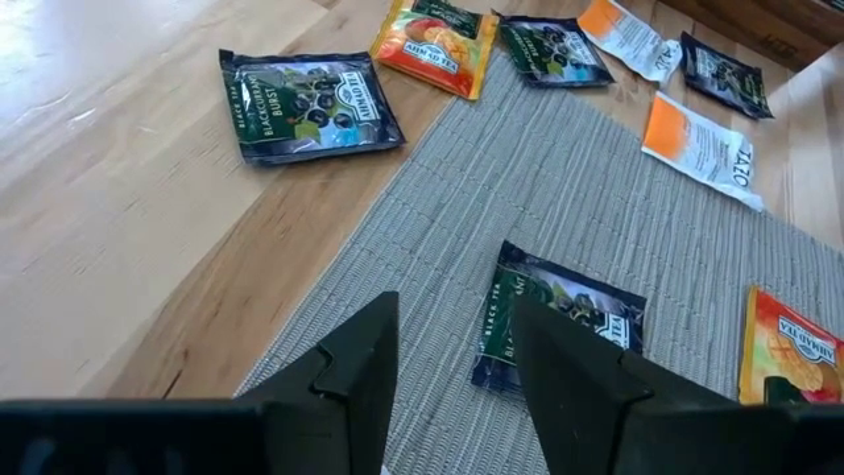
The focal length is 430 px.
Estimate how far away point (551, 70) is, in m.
0.270
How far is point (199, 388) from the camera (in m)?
0.140
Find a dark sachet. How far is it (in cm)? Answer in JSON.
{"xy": [311, 112], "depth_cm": 19.8}
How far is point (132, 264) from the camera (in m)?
0.151
